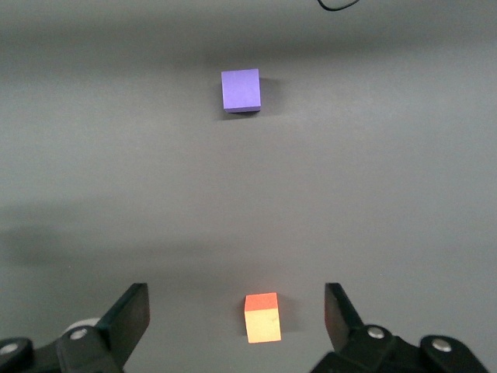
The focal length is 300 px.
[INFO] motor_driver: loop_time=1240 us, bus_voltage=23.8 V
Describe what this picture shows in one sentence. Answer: A purple block and an orange and yellow block sit on a plain grey surface, with the black fingers of a gripper at the bottom corners.
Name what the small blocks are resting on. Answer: A plain grey surface
how far between the purple block located at (240, 90) and the orange block located at (262, 316) Answer: 0.396 meters
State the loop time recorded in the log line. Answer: The loop time is 1240 us.
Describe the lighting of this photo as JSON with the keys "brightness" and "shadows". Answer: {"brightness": "dim", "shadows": "soft"}
